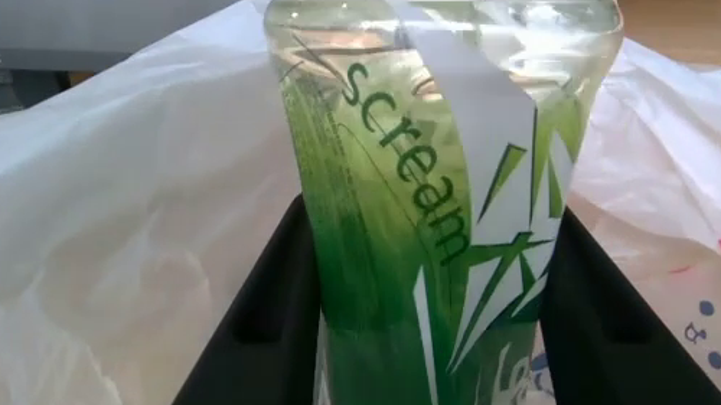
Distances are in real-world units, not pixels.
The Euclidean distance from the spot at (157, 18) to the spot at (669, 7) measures 14.7 inches.
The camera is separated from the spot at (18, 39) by 14.7 inches.
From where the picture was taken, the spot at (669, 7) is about 13.3 inches away.
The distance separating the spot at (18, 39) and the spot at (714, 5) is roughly 20.2 inches.
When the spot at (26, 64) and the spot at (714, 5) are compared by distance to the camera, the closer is the spot at (714, 5).
